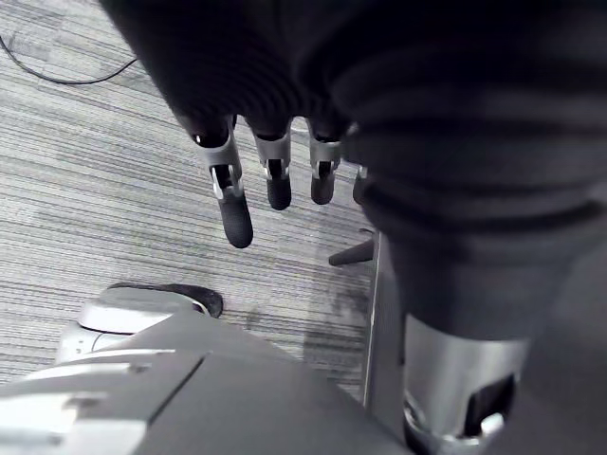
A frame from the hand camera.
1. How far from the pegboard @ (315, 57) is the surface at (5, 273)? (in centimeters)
Can't see any pegboard
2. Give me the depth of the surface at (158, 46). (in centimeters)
7.1
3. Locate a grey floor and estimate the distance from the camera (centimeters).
(114, 171), 51.3cm
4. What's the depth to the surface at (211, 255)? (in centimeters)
54.5
